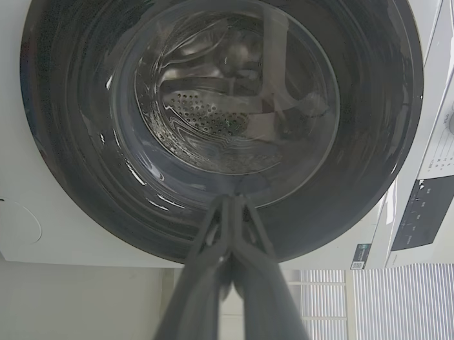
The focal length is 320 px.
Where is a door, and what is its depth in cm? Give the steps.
Position in the image: (60, 120)
Edge pixels: (25, 110), (420, 110)
Size in pixels = 420 − 25 = 395 px
True size ≈ 49.0 cm
Distance = focal length × true size / size in pixels = 320 × 49.0 / 395 = 39.7 cm
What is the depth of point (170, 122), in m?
0.49
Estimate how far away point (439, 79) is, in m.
0.39
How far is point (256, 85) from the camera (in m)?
0.45
